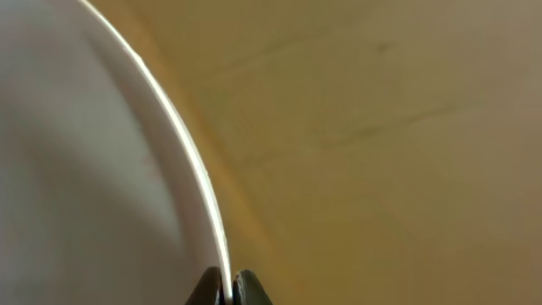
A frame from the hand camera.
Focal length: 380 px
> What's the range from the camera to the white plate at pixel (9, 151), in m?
0.107 meters.
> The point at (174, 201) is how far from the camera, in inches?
4.1 inches.
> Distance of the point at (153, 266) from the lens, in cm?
10.6 centimeters.
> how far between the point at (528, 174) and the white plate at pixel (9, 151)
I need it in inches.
19.7 inches.
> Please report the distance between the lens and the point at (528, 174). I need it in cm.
45.1 centimeters.
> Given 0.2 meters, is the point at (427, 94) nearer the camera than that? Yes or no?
No.
